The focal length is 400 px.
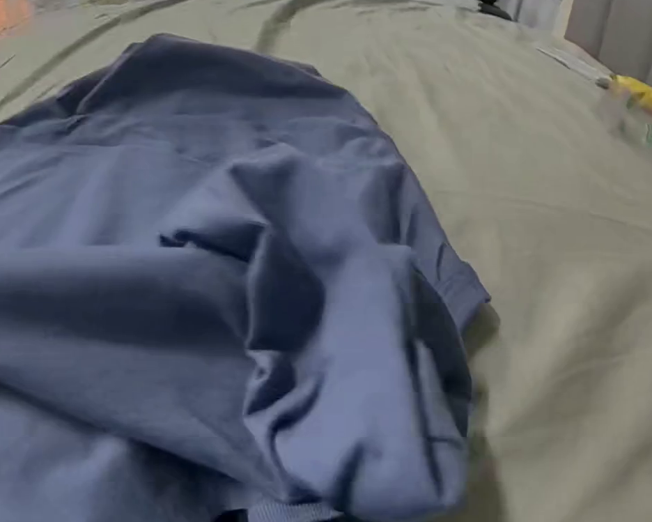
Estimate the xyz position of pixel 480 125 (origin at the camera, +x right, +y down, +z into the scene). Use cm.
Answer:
(12.1, -10.9, 29.0)

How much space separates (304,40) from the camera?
408mm

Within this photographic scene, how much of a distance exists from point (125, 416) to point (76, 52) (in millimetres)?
524

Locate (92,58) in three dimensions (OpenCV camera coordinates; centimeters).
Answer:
(-26.0, -25.8, 38.5)

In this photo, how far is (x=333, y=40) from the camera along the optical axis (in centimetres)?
41.1

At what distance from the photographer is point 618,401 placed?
0.451ft

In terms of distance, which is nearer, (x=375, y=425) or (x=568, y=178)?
(x=375, y=425)

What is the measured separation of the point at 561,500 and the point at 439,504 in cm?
6.8

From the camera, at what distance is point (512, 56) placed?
1.612 feet

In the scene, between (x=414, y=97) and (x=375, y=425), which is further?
(x=414, y=97)

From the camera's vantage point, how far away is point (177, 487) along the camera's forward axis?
4.02 inches

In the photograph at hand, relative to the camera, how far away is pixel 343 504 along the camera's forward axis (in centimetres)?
8.3

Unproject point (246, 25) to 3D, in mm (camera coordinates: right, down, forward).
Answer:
(-90, -308, 455)

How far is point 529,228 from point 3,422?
26.5 centimetres

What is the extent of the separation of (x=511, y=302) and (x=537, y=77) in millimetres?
412

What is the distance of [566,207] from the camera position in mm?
230

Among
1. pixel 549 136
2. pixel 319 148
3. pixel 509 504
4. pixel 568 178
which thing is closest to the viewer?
pixel 509 504

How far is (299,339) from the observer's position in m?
0.13

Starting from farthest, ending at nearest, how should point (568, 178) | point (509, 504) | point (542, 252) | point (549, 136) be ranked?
point (549, 136) > point (568, 178) > point (542, 252) > point (509, 504)

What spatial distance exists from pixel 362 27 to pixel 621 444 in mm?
523

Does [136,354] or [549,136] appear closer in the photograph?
[136,354]

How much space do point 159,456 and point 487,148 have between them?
0.890 ft

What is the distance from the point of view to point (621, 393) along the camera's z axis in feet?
0.46
